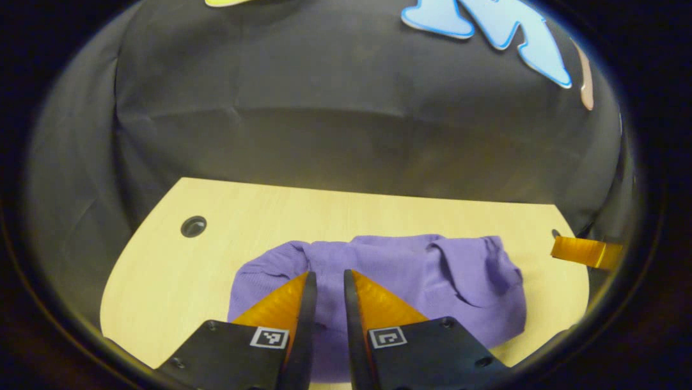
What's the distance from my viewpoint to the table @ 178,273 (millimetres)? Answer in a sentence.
The table @ 178,273 sits 221 mm from the camera.
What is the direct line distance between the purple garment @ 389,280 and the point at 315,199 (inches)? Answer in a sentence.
Going straight from the purple garment @ 389,280 to the point at 315,199 covers 9.3 in.
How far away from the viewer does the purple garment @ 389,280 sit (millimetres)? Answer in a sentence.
Measured from the camera, the purple garment @ 389,280 is 238 mm away.
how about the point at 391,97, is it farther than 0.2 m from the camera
Yes.
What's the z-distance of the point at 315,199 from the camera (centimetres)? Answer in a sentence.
Looking through the camera, the point at 315,199 is about 41.0 cm away.
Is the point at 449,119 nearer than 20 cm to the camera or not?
No.
